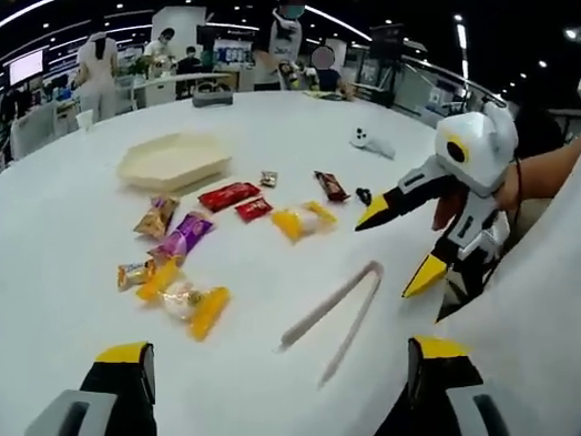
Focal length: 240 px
Point (x=102, y=283) closer than point (x=112, y=361)?
=> no
Pick the nearer of point (x=234, y=356) and point (x=145, y=53).
=> point (x=234, y=356)
Find the depth of point (x=246, y=138).
=> approximately 0.536 m
How far off is point (x=246, y=138) from point (x=112, y=361)?
=> approximately 0.538 m
Is point (x=266, y=219) in excess of 0.53 m from the lens?
=> no
Depth of point (x=203, y=105) from the viewer?
=> approximately 0.804 m
